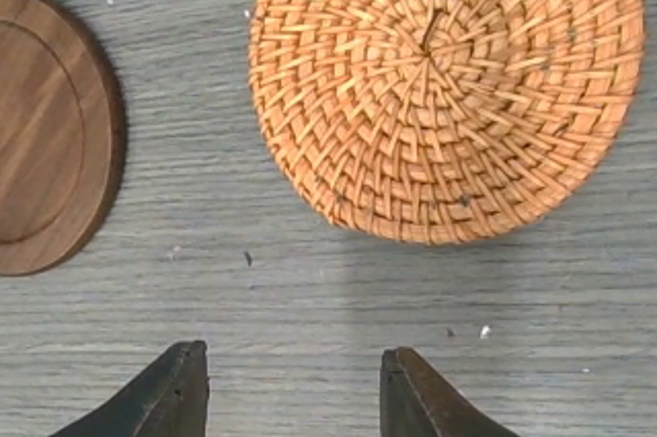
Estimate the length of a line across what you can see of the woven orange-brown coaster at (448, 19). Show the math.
True span ≈ 9.8 cm
Edges: (251, 44), (641, 44)
Apparent span = 641 - 251 = 390 px
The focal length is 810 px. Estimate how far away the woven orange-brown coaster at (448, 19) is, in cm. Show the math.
Depth = focal length · true span / apparent span = 810 · 9.8 / 390 = 20.4 cm
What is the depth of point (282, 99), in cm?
21.6
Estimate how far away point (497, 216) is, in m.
0.20
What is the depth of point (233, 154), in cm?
23.0
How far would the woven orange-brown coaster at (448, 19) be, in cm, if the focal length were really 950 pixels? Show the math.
Depth = focal length · true span / apparent span = 950 · 9.8 / 390 = 23.9 cm
